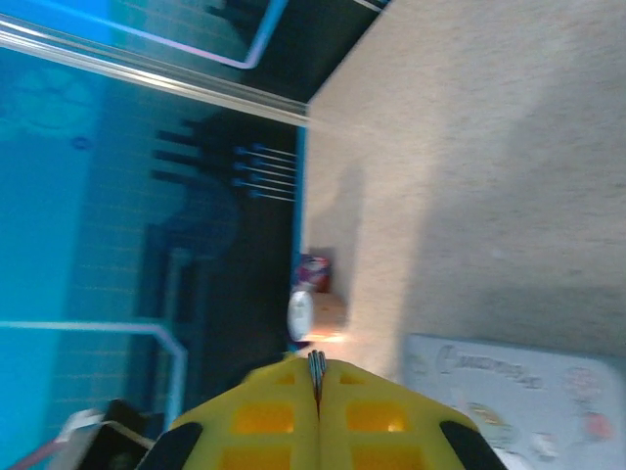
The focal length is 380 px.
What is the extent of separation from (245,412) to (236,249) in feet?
2.401

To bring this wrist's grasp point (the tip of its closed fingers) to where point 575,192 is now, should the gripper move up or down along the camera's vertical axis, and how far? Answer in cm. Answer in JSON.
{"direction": "up", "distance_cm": 7.0}

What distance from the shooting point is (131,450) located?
7.39 inches

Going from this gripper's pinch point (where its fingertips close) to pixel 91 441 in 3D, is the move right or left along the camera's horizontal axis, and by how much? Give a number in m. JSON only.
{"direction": "left", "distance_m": 0.102}

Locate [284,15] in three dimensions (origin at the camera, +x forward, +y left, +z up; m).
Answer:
(0.648, 0.052, 0.381)

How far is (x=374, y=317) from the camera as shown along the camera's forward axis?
1.680 ft

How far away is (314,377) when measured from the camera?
0.264ft

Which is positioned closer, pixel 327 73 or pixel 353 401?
pixel 353 401

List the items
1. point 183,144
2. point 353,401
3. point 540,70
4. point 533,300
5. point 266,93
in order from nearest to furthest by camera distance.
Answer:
point 353,401
point 533,300
point 540,70
point 183,144
point 266,93

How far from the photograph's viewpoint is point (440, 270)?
1.346 feet

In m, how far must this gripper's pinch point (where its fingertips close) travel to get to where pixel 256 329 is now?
0.704

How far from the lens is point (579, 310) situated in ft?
0.904

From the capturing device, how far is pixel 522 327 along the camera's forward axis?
0.314 m

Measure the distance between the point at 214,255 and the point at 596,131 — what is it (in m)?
0.644

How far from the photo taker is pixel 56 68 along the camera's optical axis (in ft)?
2.348

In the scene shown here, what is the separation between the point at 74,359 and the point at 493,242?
0.658 metres

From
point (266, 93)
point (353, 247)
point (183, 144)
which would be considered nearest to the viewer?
point (353, 247)

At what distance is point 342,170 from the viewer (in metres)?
0.653

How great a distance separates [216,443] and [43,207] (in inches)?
29.80

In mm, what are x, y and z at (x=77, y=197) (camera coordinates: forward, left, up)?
(684, 426, 75)

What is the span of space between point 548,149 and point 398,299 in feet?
0.763

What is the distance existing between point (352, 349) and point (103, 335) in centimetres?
43.2

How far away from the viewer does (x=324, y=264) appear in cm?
62.5

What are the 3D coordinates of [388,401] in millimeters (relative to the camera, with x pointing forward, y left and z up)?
(71, -14, -30)

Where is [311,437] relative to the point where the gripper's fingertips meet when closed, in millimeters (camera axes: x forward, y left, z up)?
(-32, 2, 3)

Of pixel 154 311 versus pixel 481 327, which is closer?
pixel 481 327

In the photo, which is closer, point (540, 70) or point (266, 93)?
point (540, 70)
